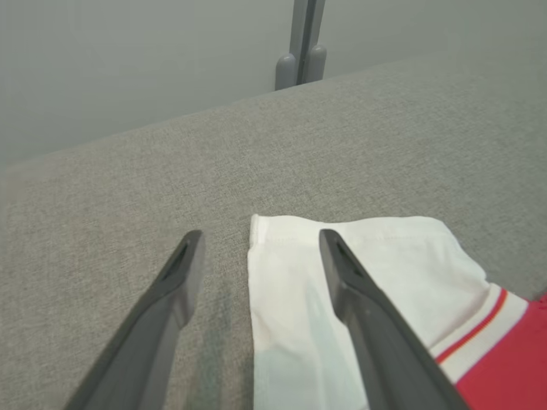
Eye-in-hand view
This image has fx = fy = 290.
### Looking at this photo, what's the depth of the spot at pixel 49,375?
Around 131 mm.

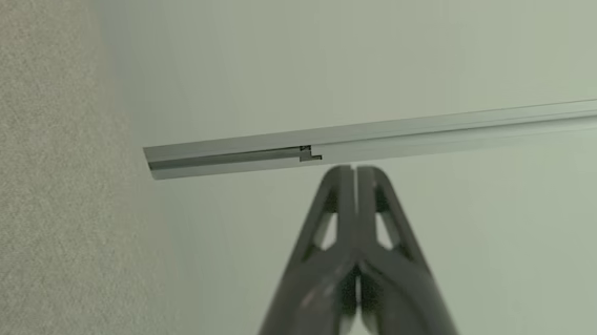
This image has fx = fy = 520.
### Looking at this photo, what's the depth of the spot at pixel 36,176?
Around 274 mm.

